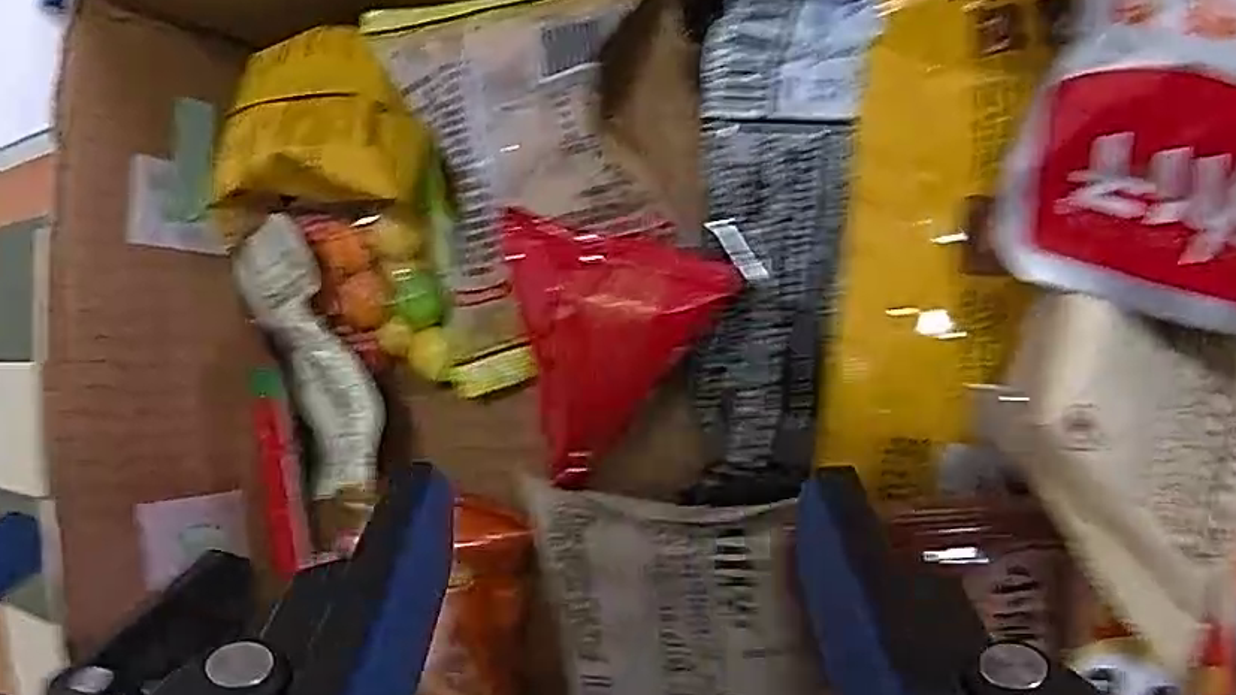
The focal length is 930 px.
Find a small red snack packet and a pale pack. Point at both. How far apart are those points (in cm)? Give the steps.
Small red snack packet: at (615, 311), depth ≈ 21.7 cm
Pale pack: at (1205, 163), depth ≈ 12.2 cm
Offset in the image plane ≈ 9.6 cm
Depth offset = 21.7 - 12.2 = 9.5 cm
Straight-line distance = sqrt(offset in the image plane^2 + depth offset^2) = sqrt(9.6^2 + 9.5^2) = 13.5 cm
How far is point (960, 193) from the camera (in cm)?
19.0
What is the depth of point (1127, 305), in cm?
13.7
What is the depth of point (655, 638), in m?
0.221
